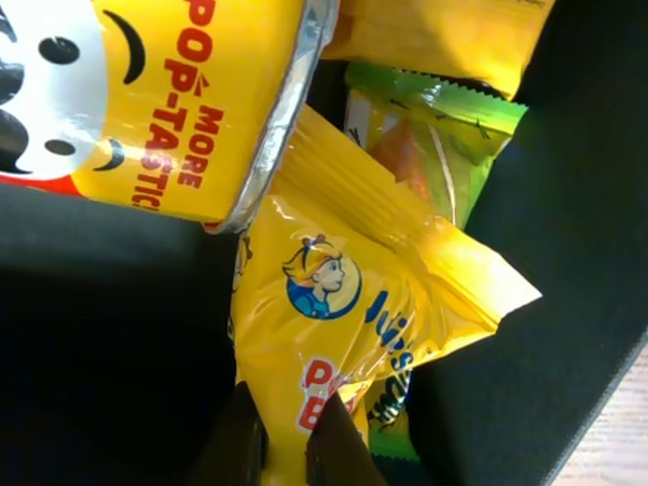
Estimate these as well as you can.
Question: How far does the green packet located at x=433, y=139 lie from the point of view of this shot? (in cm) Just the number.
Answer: 14.0

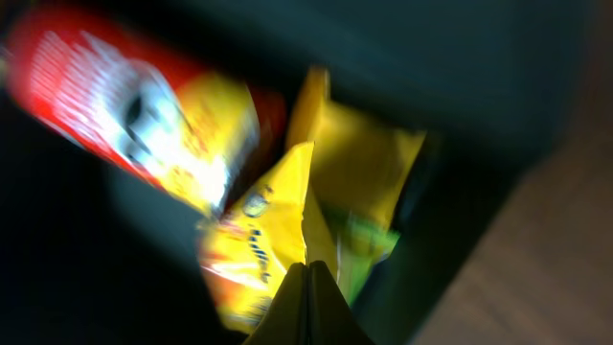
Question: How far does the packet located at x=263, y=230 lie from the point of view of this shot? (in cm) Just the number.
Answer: 12.9

